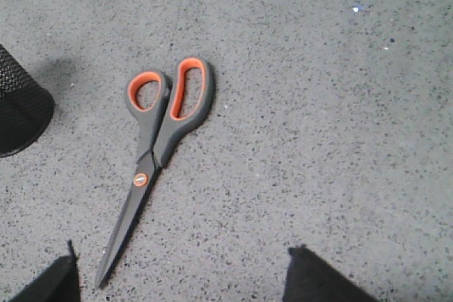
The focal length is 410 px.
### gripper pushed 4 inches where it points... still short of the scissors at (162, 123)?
yes

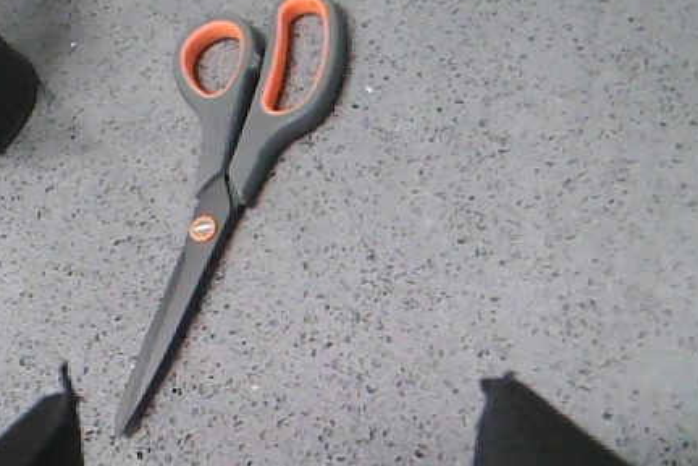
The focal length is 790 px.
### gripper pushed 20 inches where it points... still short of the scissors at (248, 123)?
no

